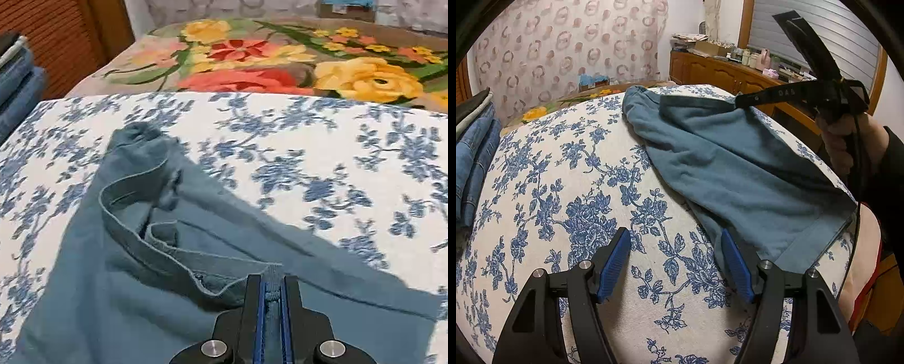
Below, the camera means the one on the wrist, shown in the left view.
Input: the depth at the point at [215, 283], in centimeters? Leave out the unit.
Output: 14.9
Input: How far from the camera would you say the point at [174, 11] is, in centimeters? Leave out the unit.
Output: 191.4
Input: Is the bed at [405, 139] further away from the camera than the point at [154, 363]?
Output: Yep
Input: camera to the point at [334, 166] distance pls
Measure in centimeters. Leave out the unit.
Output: 21.3
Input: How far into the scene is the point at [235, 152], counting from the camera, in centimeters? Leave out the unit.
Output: 24.0
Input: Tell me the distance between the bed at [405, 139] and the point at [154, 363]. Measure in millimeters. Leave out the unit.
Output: 224
